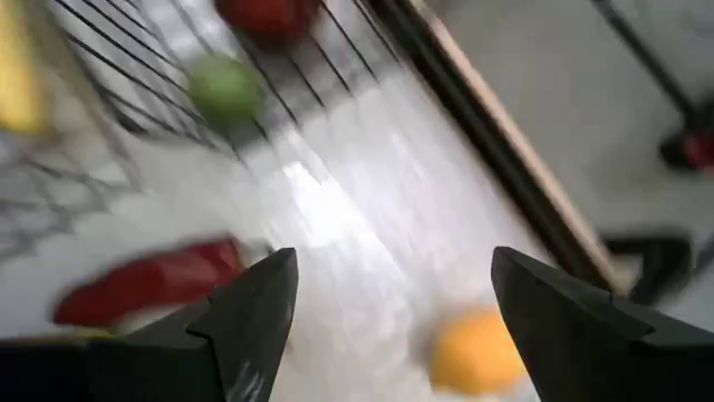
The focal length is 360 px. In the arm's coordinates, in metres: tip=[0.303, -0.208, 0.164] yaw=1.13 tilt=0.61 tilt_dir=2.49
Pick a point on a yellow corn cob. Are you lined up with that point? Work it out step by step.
Yellow corn cob: at (23, 117)
Going straight down, the gripper lands at: (338, 278)
Gap right in the image ~ -0.213 m
Gap up in the image ~ 0.100 m
Image right, in the arm's axes = (cos(yaw), sin(yaw)) = (cos(1.13), sin(1.13)) = (0.427, 0.904)
Image up, in the arm's axes = (-sin(yaw), cos(yaw)) = (-0.904, 0.427)
Move = gap right * image right + gap up * image up = -0.213 * (0.427, 0.904) + 0.100 * (-0.904, 0.427) = (-0.181, -0.150) m
Goal = tip + move = (0.303, -0.208) + (-0.181, -0.150) = (0.122, -0.358) m
Length of the move = sqrt((-0.181)**2 + (-0.150)**2) = 0.235 m
Lined up (within 0.02 m)? 0.235 >= 0.02, so no
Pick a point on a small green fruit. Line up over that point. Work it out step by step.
Small green fruit: at (224, 88)
Going straight down, the gripper lands at: (338, 278)
Gap right in the image ~ -0.085 m
Gap up in the image ~ 0.125 m
Image right, in the arm's axes = (cos(yaw), sin(yaw)) = (cos(1.13), sin(1.13)) = (0.427, 0.904)
Image up, in the arm's axes = (-sin(yaw), cos(yaw)) = (-0.904, 0.427)
Move = gap right * image right + gap up * image up = -0.085 * (0.427, 0.904) + 0.125 * (-0.904, 0.427) = (-0.149, -0.023) m
Goal = tip + move = (0.303, -0.208) + (-0.149, -0.023) = (0.154, -0.231) m
Length of the move = sqrt((-0.149)**2 + (-0.023)**2) = 0.151 m
Lined up before moving (within 0.02 m)? 0.151 >= 0.02, so no
